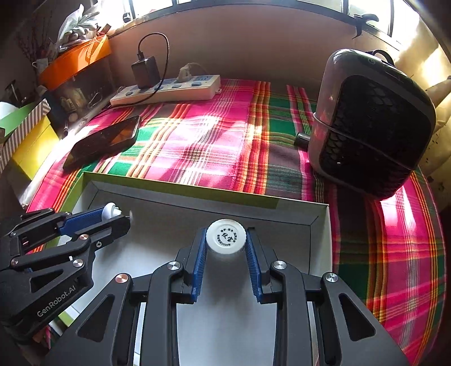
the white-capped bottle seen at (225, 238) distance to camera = 109 millimetres
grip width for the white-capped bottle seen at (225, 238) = 26 millimetres
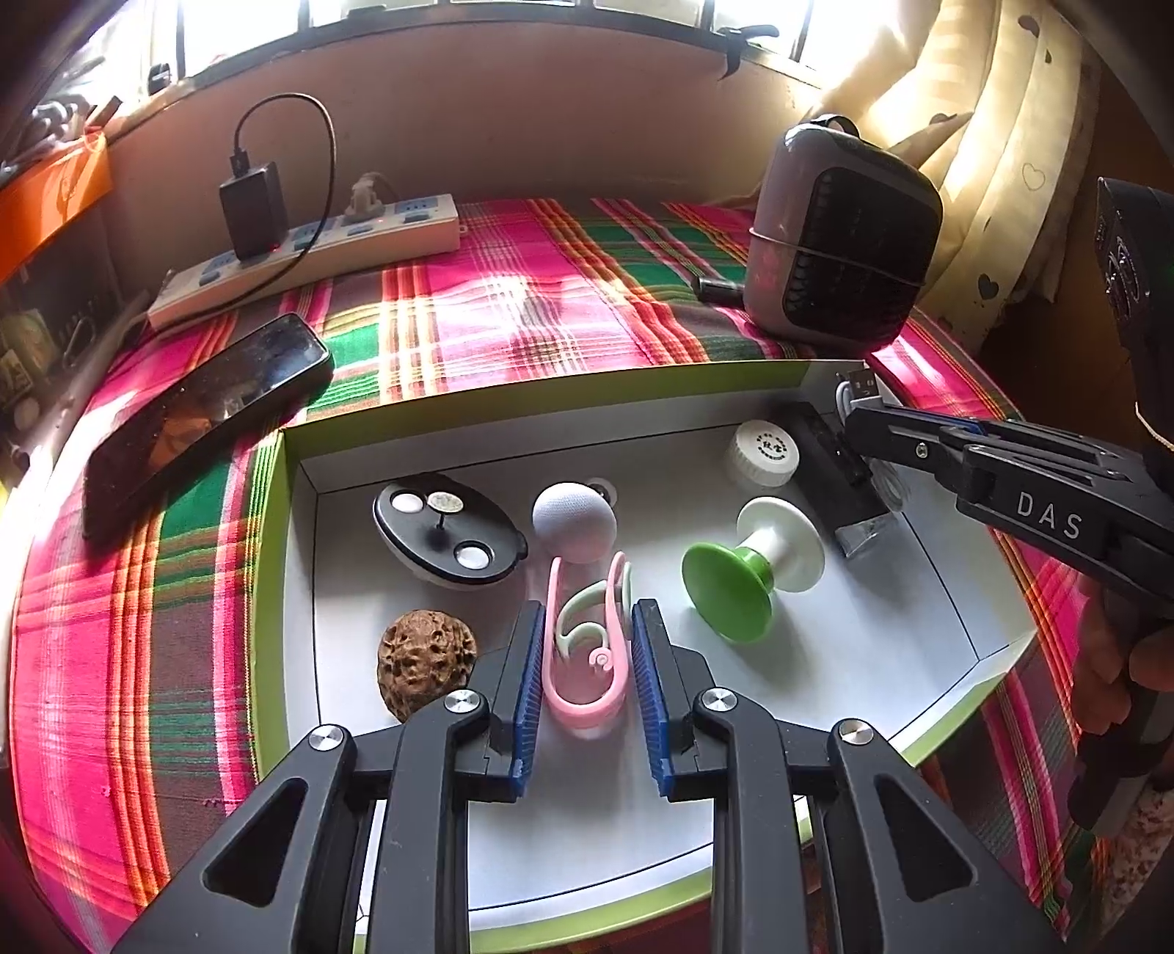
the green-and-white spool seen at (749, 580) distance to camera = 110 millimetres
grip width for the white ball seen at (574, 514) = 24 millimetres
